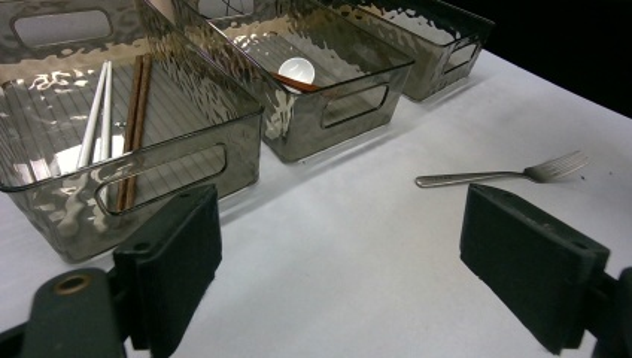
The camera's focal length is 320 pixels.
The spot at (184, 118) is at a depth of 13 in.
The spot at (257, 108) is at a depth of 9 in.
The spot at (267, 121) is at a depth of 12 in.
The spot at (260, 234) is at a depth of 10 in.
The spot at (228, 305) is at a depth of 8 in.
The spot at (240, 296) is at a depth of 8 in.
